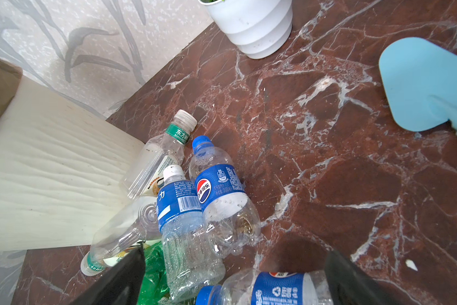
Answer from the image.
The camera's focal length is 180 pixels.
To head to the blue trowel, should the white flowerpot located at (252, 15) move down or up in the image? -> down
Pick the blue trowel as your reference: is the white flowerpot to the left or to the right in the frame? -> left
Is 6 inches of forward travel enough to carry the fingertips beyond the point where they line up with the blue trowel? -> Yes.
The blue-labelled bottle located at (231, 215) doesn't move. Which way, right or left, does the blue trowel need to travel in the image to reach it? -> left
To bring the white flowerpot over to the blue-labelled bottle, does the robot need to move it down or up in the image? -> down
